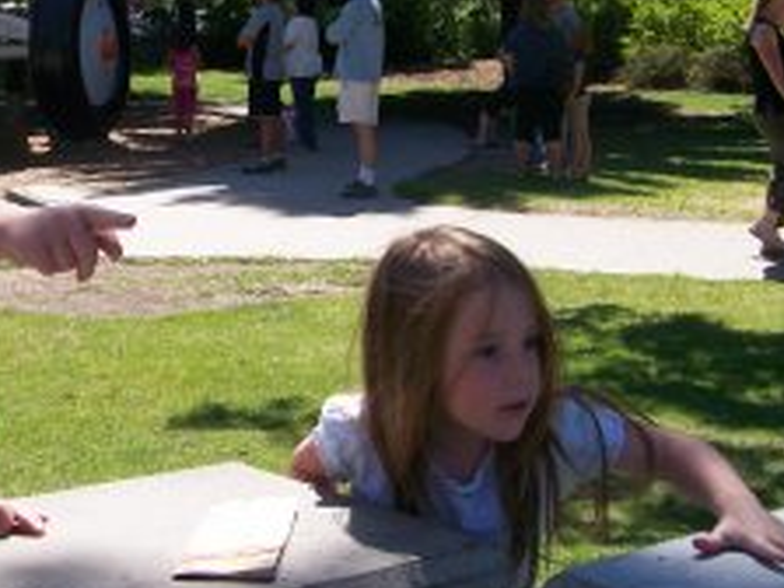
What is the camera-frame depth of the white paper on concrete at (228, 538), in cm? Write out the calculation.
Edges: (172, 575), (298, 502)
Actual size parallel to the image plane ≈ 18.8 cm
Size in the image = √((298 - 172)² + (575 - 502)²) = 146 px
Focal length ≈ 1790 px
Distance = focal length · actual size / size in the image = 1790 · 18.8 / 146 = 230.5 cm
